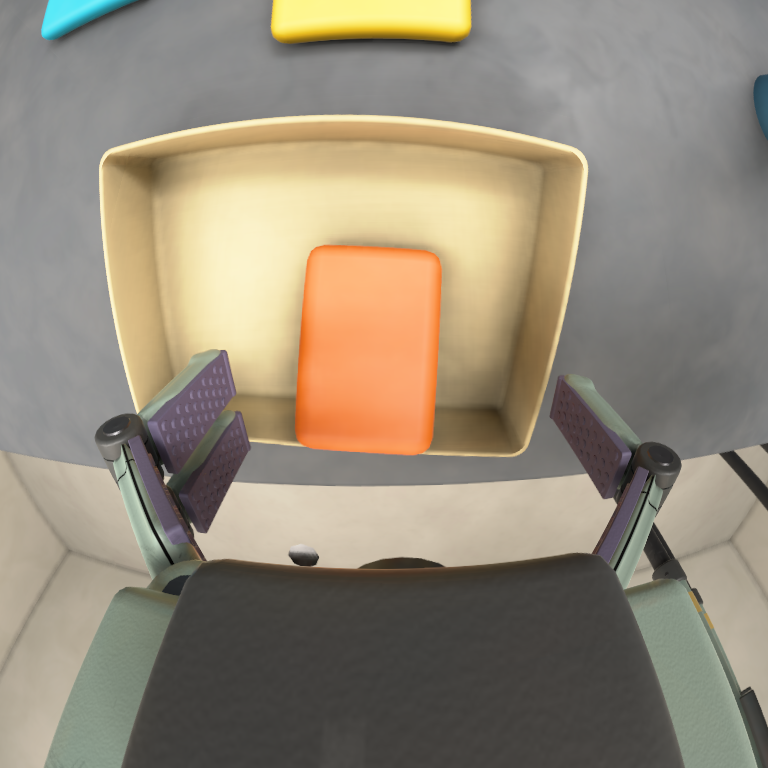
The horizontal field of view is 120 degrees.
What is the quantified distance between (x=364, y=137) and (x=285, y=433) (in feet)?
0.459

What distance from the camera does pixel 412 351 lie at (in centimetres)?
14.8

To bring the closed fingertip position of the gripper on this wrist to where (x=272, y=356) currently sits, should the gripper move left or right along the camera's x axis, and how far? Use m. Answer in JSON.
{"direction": "left", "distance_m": 0.065}

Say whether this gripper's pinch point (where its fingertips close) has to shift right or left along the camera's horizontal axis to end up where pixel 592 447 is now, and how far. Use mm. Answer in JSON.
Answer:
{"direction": "right", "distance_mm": 60}

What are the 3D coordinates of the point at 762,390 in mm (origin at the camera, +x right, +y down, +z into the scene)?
(328, 6, 198)

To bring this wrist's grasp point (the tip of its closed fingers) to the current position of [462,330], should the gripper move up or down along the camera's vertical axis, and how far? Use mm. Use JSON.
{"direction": "up", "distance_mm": 33}

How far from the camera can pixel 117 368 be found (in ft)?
0.658

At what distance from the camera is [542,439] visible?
0.718 ft

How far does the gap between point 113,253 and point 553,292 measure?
0.638 feet

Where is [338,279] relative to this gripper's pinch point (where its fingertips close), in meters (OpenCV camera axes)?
(-0.023, -0.049, 0.015)

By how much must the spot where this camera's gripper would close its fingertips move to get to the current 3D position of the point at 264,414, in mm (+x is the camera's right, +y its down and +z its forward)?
(-67, 10, 52)

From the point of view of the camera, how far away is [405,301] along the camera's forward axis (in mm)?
148

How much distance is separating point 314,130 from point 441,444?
0.148 meters

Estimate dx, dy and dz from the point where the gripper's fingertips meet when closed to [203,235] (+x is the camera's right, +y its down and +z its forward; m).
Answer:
(-0.096, -0.081, 0.028)

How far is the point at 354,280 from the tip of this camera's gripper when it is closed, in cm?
5.3

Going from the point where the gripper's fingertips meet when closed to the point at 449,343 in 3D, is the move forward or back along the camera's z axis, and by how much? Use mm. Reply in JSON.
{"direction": "forward", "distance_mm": 54}

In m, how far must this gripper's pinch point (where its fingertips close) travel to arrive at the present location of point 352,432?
0.027

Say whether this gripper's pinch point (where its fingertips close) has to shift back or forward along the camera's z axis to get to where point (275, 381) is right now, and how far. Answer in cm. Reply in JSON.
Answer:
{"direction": "forward", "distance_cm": 6.7}

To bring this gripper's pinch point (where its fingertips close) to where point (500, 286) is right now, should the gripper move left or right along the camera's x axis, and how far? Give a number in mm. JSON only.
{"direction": "right", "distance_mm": 53}

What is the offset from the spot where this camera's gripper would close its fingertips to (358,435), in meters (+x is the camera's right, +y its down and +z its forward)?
(-0.015, 0.015, 0.016)
